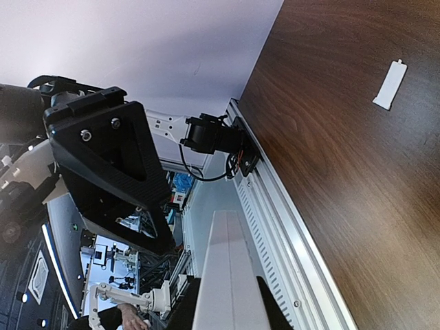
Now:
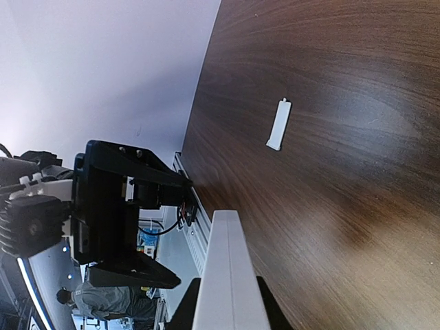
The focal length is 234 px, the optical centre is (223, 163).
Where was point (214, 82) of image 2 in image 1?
[296, 30]
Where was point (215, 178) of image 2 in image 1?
[292, 128]
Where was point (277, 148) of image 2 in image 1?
[386, 107]
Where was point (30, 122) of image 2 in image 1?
[76, 46]
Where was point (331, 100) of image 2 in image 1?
out of view
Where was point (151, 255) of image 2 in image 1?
[180, 202]
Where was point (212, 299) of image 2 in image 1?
on the gripper
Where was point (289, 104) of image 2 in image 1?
[404, 66]
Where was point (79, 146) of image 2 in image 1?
[128, 76]
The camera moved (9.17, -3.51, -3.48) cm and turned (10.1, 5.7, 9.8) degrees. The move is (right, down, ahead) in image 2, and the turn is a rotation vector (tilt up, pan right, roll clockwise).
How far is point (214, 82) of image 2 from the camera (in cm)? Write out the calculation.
In image 1: (296, 30)
Lens distortion: too large to triangulate
Depth ~ 53.3 cm
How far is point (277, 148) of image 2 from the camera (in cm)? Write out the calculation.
In image 1: (386, 107)
Lens distortion: too large to triangulate
Depth ~ 28.7 cm
